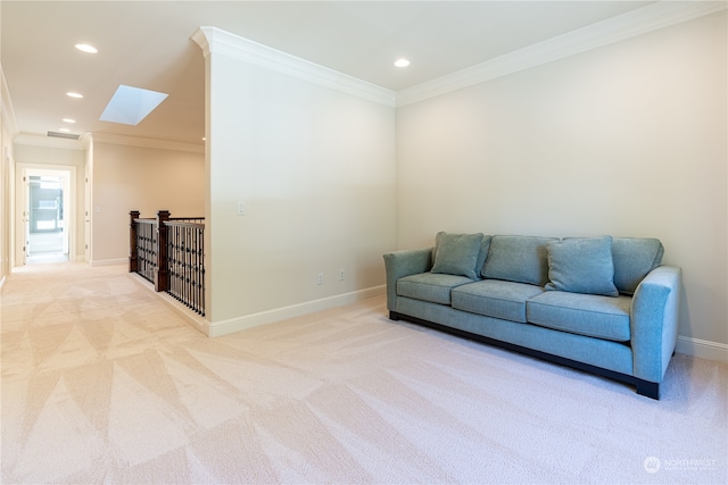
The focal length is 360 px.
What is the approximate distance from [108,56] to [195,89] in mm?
969

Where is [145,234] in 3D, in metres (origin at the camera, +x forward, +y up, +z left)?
(5.67, 0.13, 3.46)

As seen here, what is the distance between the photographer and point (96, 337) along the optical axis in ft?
10.0

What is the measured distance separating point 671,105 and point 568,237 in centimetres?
119

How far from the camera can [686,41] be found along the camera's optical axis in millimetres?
2600

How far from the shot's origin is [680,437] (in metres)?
1.69

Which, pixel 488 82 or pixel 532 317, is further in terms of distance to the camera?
pixel 488 82

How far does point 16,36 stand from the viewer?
118 inches

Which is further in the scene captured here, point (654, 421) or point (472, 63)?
point (472, 63)

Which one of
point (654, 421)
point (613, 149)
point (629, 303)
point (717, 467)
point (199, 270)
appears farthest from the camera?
point (199, 270)

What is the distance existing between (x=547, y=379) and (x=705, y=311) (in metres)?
1.38

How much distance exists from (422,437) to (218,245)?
7.45 feet

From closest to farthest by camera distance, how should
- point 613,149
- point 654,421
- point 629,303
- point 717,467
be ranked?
point 717,467 < point 654,421 < point 629,303 < point 613,149

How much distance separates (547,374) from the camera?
7.83ft

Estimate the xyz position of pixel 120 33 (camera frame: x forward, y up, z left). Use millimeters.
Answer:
(2953, 1721, 2007)

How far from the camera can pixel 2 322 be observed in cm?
344

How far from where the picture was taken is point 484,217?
148 inches

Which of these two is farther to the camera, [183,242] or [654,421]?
[183,242]

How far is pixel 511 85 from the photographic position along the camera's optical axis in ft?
11.6

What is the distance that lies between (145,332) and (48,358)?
0.69m

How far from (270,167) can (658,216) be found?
325 cm

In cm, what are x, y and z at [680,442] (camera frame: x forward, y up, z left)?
(166, -92, -146)

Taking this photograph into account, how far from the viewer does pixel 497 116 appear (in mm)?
3631
